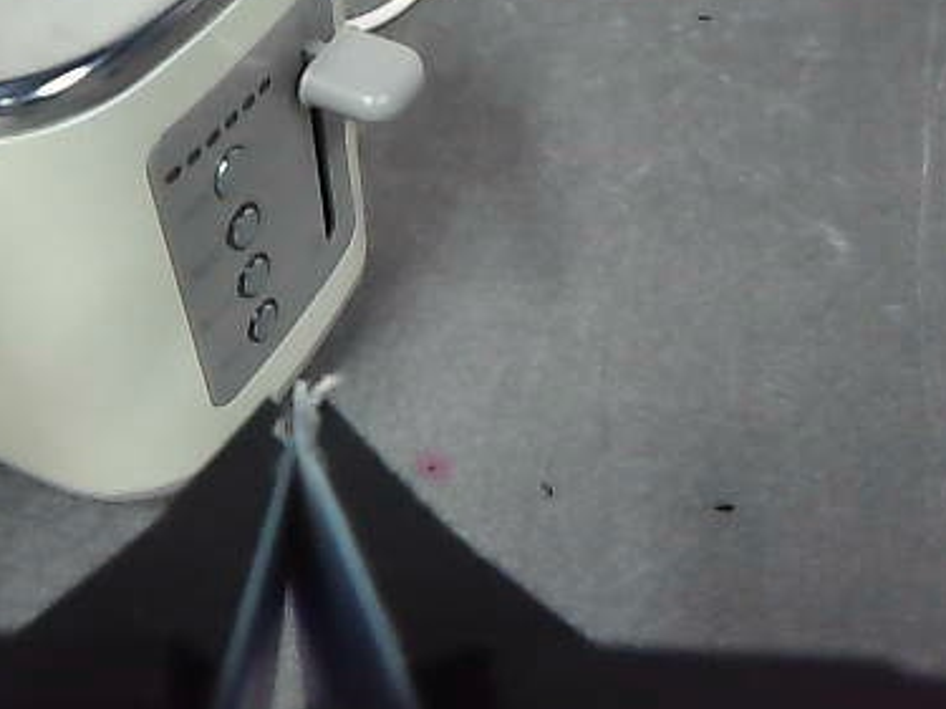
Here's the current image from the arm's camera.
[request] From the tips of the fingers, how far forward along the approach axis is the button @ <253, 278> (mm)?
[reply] approx. 179mm
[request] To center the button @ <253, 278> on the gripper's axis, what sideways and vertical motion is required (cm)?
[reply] left: 1.7cm, down: 6.6cm
